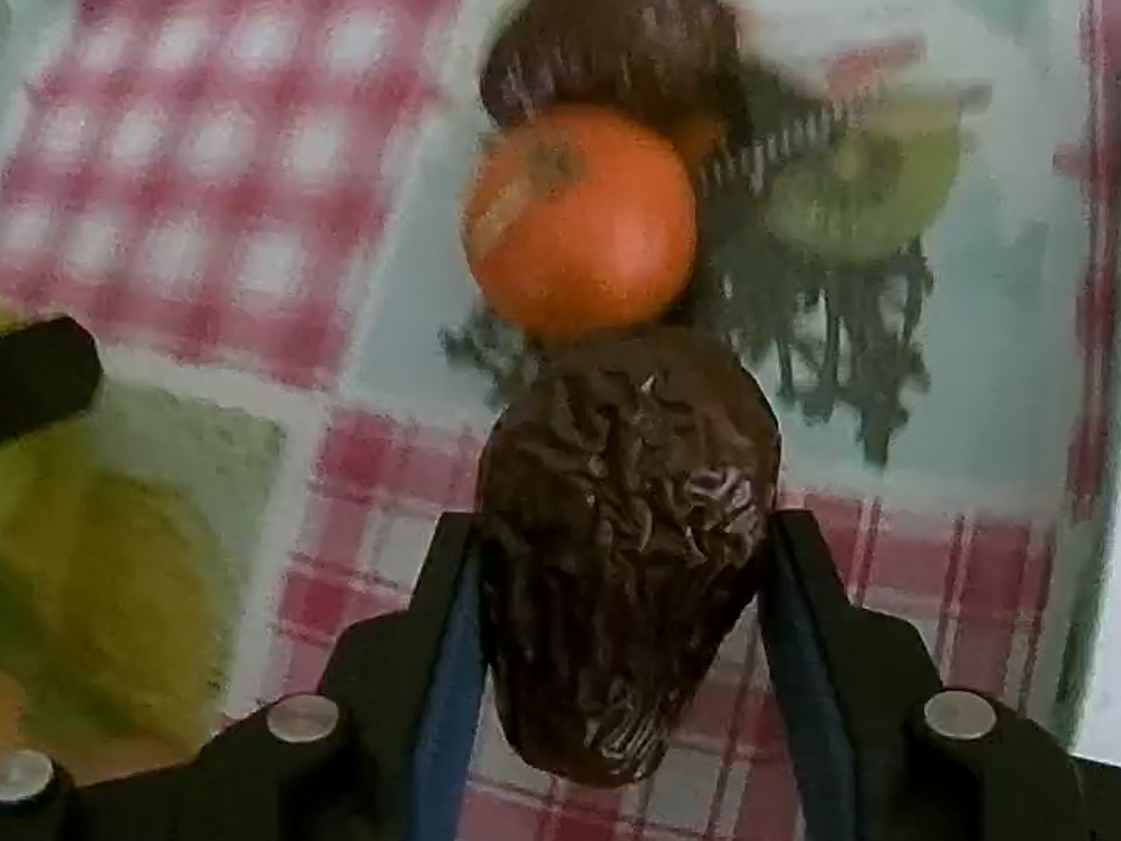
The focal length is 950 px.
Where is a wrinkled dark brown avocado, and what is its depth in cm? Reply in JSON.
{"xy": [624, 493], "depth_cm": 9.9}
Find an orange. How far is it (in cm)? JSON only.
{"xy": [582, 214], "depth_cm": 13.3}
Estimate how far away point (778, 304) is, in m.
0.153
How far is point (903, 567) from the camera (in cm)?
13.3
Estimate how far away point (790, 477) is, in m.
0.142
